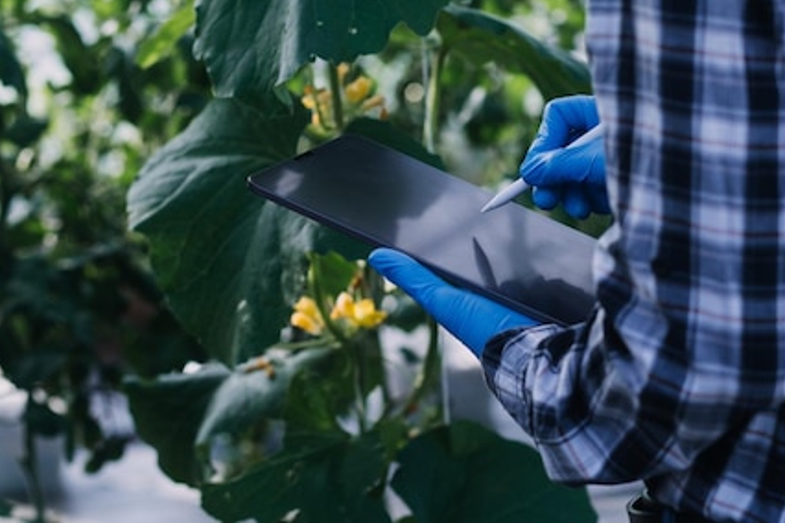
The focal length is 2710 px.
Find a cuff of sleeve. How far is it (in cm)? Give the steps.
Pixel: (511, 371)
Opposite edges: (507, 330), (527, 433)
Span in the image = sqrt((527 - 507)**2 + (433 - 330)**2) = 105 px
Actual span ~ 6.9 cm
Depth = focal length * actual span / span in the image = 2710 * 6.9 / 105 = 178.1 cm
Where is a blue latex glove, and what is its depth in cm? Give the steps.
Pixel: (448, 301)
Opposite edges: (369, 256), (535, 325)
Span in the image = sqrt((535 - 369)**2 + (325 - 256)**2) = 180 px
Actual span ~ 12.7 cm
Depth = focal length * actual span / span in the image = 2710 * 12.7 / 180 = 191.2 cm
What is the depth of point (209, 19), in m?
2.386
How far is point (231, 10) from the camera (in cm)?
238.5
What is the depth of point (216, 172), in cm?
255.0
